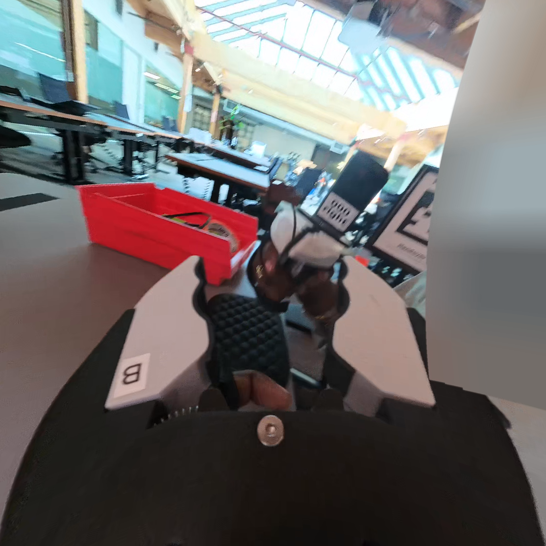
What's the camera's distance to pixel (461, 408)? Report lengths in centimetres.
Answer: 5.7
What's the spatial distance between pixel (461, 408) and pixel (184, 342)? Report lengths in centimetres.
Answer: 7.8
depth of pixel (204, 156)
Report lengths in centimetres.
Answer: 233.2
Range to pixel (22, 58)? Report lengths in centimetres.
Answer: 368.7
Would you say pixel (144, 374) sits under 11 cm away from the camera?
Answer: yes
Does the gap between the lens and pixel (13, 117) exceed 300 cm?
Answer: no
